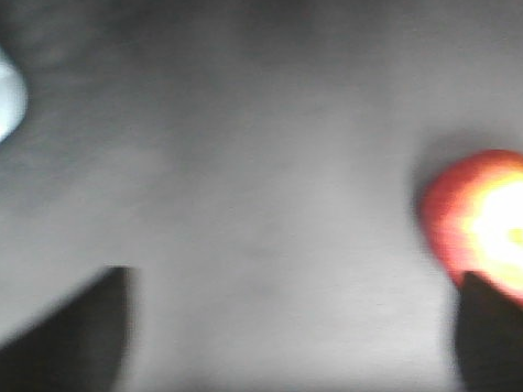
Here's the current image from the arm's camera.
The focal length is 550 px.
How much reach is still needed along the approach axis to get level with the apple seen at (503, 217)? No need to be exact. Answer: 5 inches
The apple seen at (503, 217) is on the left or the right of the end effector? Answer: right
